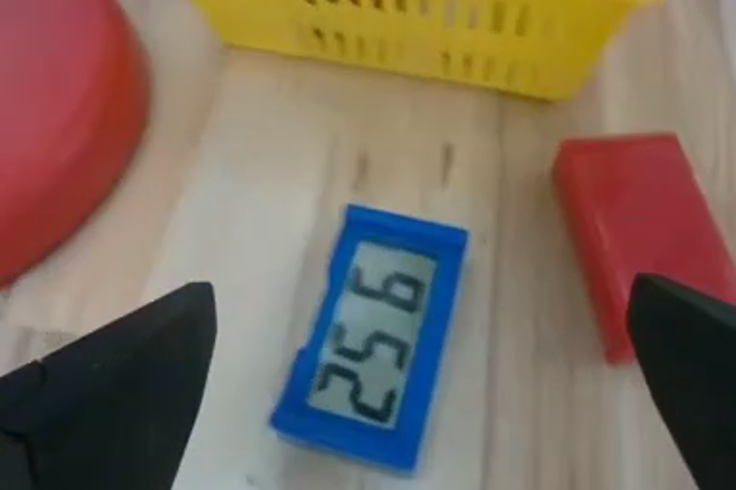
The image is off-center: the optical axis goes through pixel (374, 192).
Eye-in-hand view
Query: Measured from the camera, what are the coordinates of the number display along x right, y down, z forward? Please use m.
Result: [0.000, 0.036, 0.154]
